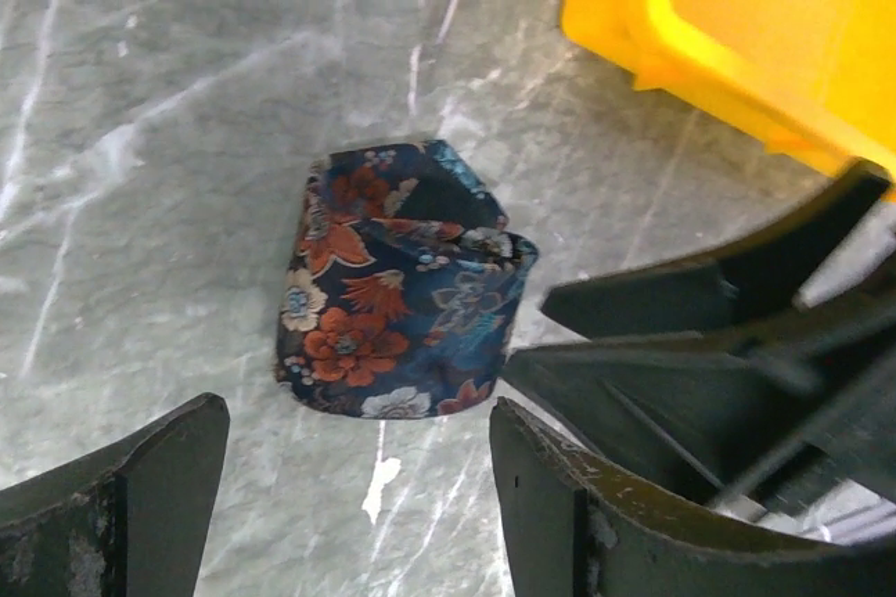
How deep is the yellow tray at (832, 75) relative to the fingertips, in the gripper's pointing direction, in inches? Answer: Roughly 11.8 in.
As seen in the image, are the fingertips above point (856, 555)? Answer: Yes.
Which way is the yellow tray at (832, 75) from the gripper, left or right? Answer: For the yellow tray at (832, 75), it's right.
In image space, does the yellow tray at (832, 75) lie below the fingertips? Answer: No.
